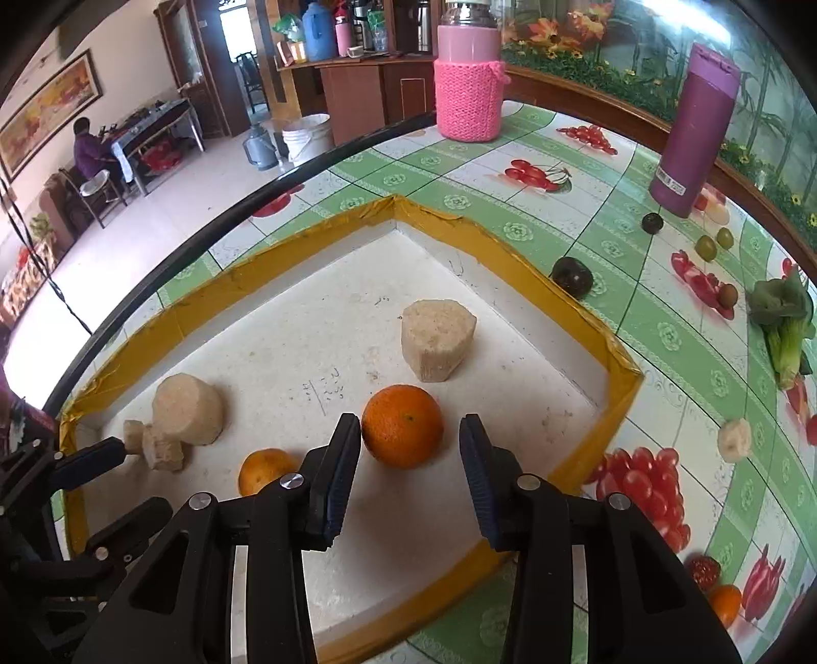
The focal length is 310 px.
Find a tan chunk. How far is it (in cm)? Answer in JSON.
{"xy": [163, 452], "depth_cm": 12.1}
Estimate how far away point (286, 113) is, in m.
1.59
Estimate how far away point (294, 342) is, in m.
0.17
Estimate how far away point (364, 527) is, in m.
0.12
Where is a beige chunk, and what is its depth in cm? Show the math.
Pixel: (438, 328)
Endpoints: (439, 300), (439, 381)
Size in pixels = 381 − 300 = 81 px
True size ≈ 3.8 cm
Depth = focal length × true size ÷ size in pixels = 310 × 3.8 ÷ 81 = 14.5 cm
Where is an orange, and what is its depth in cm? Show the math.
Pixel: (401, 425)
Endpoints: (402, 384), (402, 468)
Size in pixels = 468 − 384 = 84 px
True size ≈ 3.4 cm
Depth = focal length × true size ÷ size in pixels = 310 × 3.4 ÷ 84 = 12.5 cm
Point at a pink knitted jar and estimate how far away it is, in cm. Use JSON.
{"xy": [469, 88], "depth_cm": 24.4}
